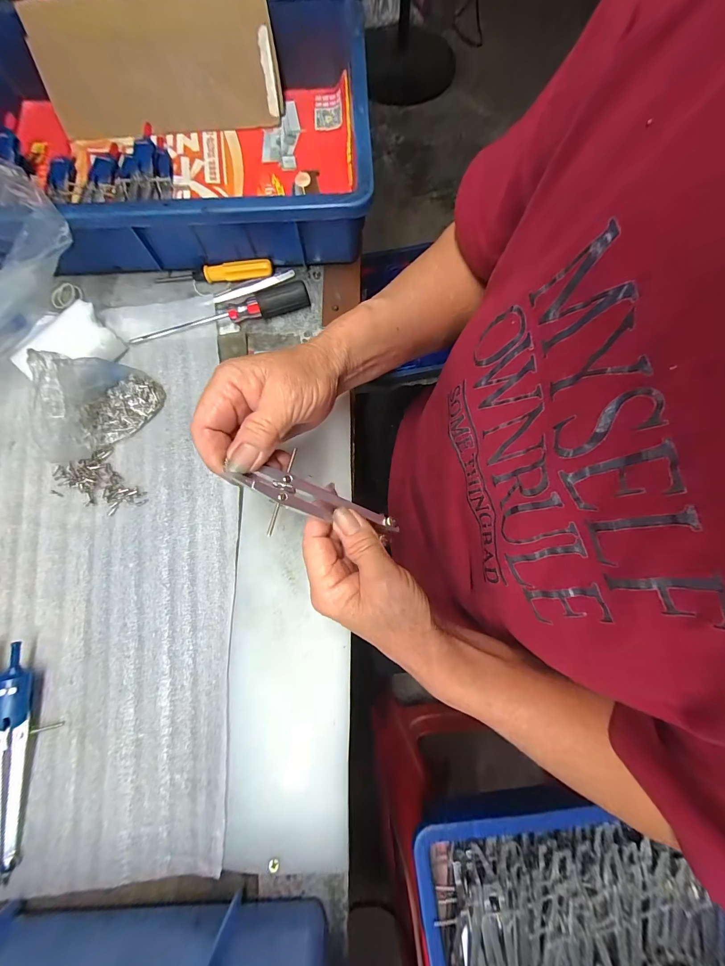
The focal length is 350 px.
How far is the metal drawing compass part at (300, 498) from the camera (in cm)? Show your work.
Endpoints: (224, 476), (398, 530)
True size ~ 11.5 cm
Size in the image = sqrt((398 - 224)**2 + (530 - 476)**2) = 182 px
Distance from the camera = focal length * true size / size in the image = 350 * 11.5 / 182 = 22.1 cm
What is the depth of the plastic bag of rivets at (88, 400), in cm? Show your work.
Endpoints: (33, 405), (164, 405)
True size ~ 10.9 cm
Size in the image = 164 - 33 = 131 px
Distance from the camera = focal length * true size / size in the image = 350 * 10.9 / 131 = 29.1 cm
